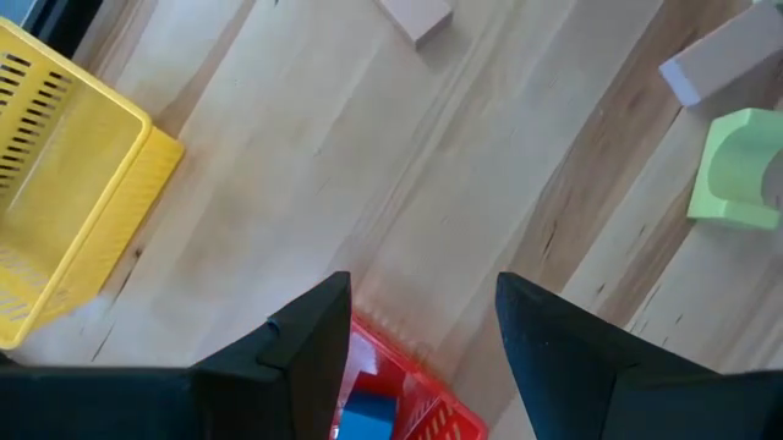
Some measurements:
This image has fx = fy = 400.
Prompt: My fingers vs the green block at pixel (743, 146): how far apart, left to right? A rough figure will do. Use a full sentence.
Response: The left/right displacement of the green block at pixel (743, 146) relative to the tool tip is 19 cm right.

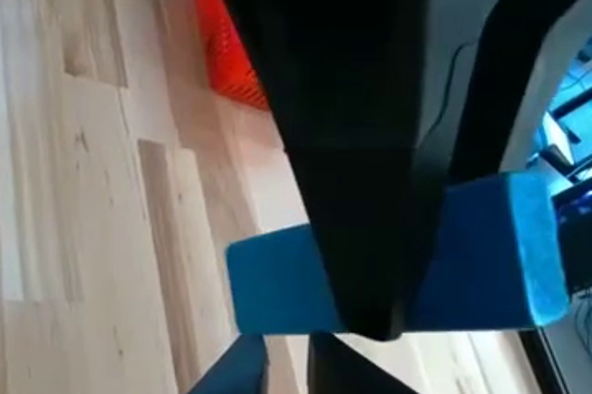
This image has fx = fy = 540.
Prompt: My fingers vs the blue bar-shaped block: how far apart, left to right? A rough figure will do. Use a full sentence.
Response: The left/right displacement of the blue bar-shaped block relative to the tool tip is 3 cm right.

